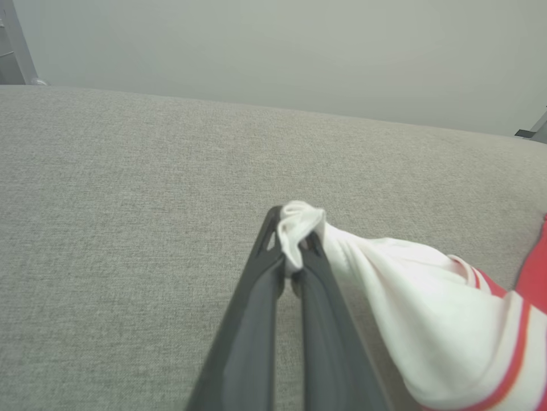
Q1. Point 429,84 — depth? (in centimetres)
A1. About 59.3 cm

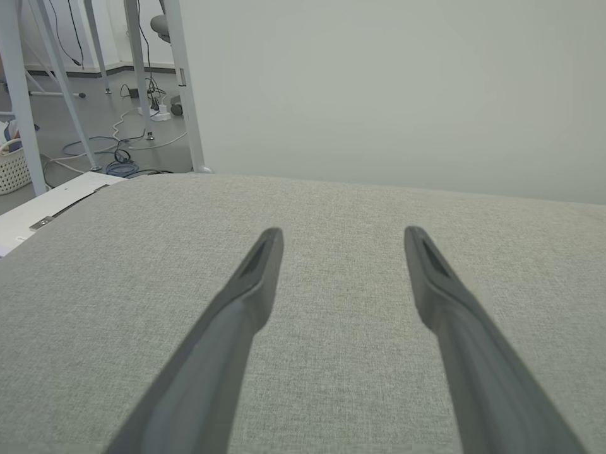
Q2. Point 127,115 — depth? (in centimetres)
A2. About 186.7 cm

